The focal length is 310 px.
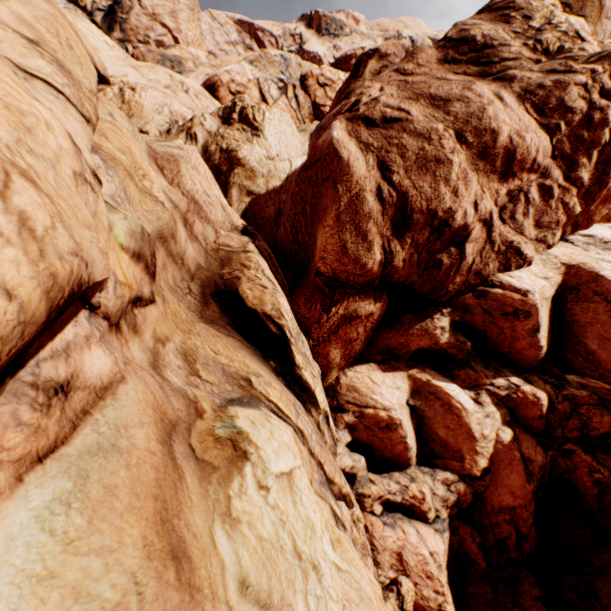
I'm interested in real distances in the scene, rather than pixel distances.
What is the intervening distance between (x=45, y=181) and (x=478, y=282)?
1291 cm

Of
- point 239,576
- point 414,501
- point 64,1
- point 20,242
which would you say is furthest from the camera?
point 64,1

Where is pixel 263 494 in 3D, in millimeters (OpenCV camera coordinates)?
(-694, 3151, 5105)

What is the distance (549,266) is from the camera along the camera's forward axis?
38.8 ft

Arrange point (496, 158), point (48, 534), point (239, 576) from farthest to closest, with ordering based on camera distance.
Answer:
point (496, 158) > point (239, 576) > point (48, 534)

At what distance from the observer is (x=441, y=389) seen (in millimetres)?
11609

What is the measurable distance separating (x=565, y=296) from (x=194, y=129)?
76.9 ft

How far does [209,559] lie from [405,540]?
893cm

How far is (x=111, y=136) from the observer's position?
8711 millimetres

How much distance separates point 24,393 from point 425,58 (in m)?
19.0

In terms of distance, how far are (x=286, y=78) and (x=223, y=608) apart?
51.4 m

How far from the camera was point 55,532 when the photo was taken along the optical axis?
293 cm

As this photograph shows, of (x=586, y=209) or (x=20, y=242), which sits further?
(x=586, y=209)

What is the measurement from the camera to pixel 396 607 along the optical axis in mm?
7969

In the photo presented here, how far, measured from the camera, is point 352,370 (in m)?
13.2

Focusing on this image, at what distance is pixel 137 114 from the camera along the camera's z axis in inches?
771

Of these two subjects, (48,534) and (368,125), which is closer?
(48,534)

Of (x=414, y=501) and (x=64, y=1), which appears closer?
(x=414, y=501)

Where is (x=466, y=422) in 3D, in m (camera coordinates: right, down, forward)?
(5.74, 4.17, 10.90)

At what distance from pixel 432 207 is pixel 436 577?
12024 millimetres

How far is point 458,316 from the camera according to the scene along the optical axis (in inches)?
481

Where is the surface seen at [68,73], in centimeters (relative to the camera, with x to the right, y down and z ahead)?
(-567, -555, 730)

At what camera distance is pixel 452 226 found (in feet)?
35.8
